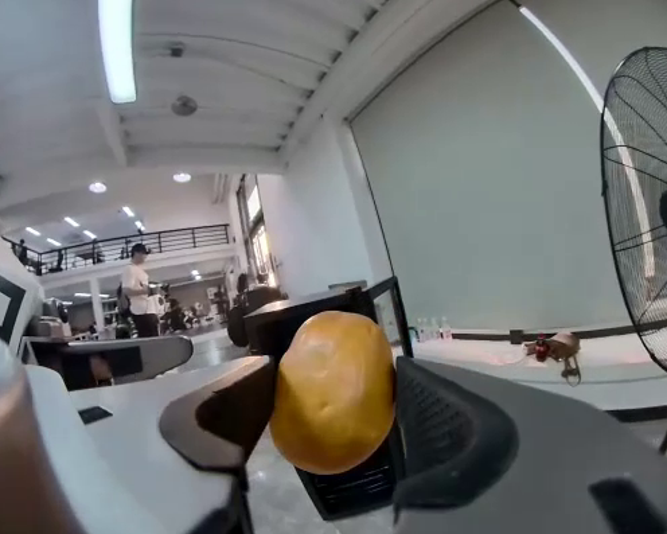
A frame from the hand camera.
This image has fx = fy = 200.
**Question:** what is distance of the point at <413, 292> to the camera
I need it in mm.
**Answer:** The depth is 1758 mm.

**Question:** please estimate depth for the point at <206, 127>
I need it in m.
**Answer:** The depth is 1.850 m.

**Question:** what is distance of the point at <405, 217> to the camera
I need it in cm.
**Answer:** Approximately 169.4 cm.

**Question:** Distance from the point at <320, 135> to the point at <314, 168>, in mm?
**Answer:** It's about 397 mm.

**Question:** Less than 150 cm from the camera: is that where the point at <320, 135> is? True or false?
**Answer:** false

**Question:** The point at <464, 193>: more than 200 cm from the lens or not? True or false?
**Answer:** false

